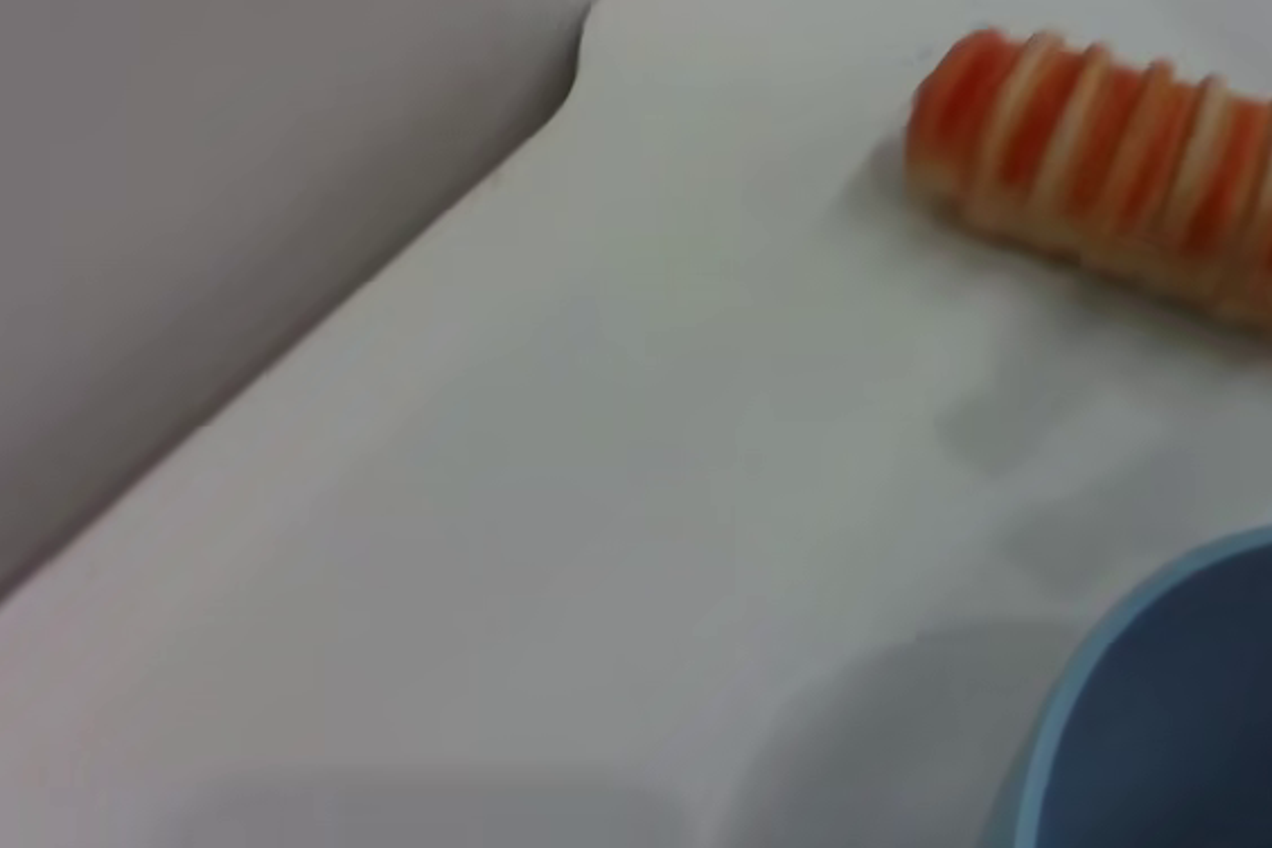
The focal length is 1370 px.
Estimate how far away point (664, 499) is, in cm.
32.0
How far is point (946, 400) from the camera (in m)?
0.336
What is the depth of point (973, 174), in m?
0.350
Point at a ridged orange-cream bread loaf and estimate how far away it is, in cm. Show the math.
Location: (1146, 181)
Opposite edges: (1114, 277), (1173, 69)
Size in pixels = √((1173 − 1114)² + (277 − 69)²) = 216 px
Physical size ≈ 5.6 cm
Depth = focal length × physical size / size in pixels = 1370 × 5.6 / 216 = 35.5 cm
